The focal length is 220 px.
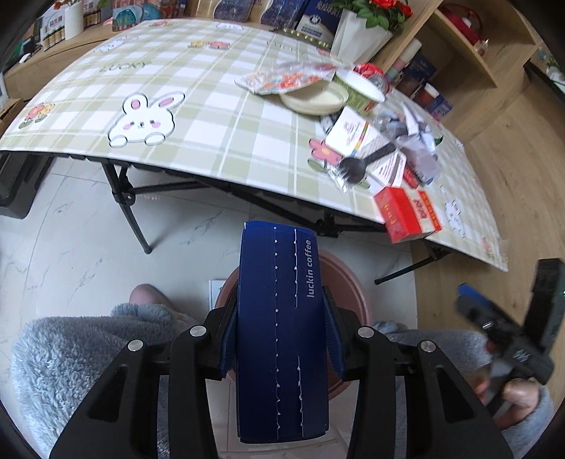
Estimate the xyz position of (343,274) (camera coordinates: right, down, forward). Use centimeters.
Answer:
(10.8, 6.9, 36.1)

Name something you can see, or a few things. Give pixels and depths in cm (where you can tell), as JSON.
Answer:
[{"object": "pale marbled floor", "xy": [71, 254]}, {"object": "black plastic fork", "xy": [367, 162], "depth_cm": 22.2}, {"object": "pinkish-brown trash bin", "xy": [348, 282], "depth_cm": 36.0}, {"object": "dark blue carton", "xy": [280, 328], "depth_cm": 9.4}, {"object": "folding table", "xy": [211, 117], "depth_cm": 19.0}]

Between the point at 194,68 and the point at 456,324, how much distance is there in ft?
3.515

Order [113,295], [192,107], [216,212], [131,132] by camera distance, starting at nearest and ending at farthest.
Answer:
1. [131,132]
2. [192,107]
3. [113,295]
4. [216,212]

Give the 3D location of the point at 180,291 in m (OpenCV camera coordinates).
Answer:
(-0.287, 0.161, 0.559)

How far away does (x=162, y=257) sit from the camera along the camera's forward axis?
22.58 inches

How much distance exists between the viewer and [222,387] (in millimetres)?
511

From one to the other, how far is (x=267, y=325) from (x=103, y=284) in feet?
2.147

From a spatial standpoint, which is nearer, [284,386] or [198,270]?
[284,386]

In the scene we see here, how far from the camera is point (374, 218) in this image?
0.207 metres

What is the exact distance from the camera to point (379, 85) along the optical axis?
13.52 inches

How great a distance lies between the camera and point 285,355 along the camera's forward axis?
87mm

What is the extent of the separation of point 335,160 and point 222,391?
0.656m

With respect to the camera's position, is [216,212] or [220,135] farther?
[216,212]

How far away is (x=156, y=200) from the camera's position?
0.630 meters

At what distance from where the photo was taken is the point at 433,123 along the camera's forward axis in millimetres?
521

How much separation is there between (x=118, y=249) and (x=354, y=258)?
82.8 cm

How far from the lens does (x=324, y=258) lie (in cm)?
35.8
